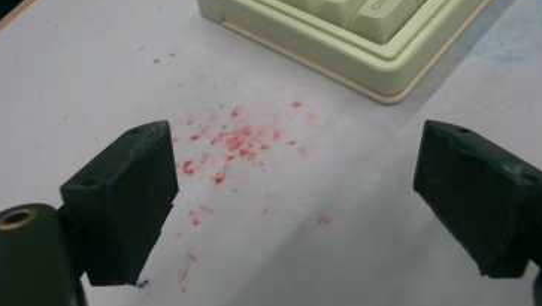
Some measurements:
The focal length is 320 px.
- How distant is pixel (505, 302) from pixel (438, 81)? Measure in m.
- 0.085 m
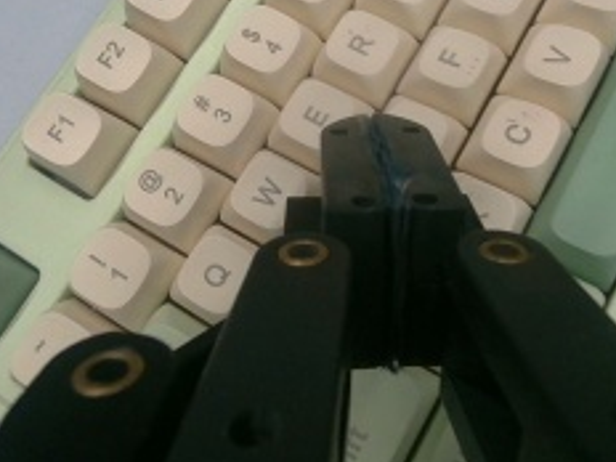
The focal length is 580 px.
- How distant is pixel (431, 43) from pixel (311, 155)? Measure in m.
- 0.034 m
